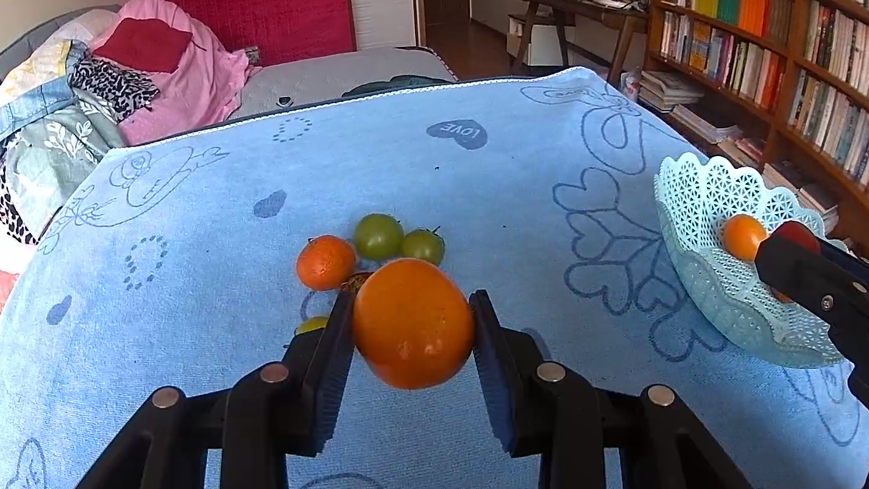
Input: For the log: distance between the smooth orange fruit at (411,316) and the blue cloth at (160,277)?
1) 8.8 cm
2) 25.9 cm
3) 15.1 cm
4) 44.4 cm
Output: 2
Input: Check whether the smooth orange fruit at (411,316) measures more than 1 cm from side to side.
1) No
2) Yes
Output: 2
Input: Nearer to camera: the smooth orange fruit at (411,316), or the blue cloth at (160,277)?
1) the smooth orange fruit
2) the blue cloth
Output: 1
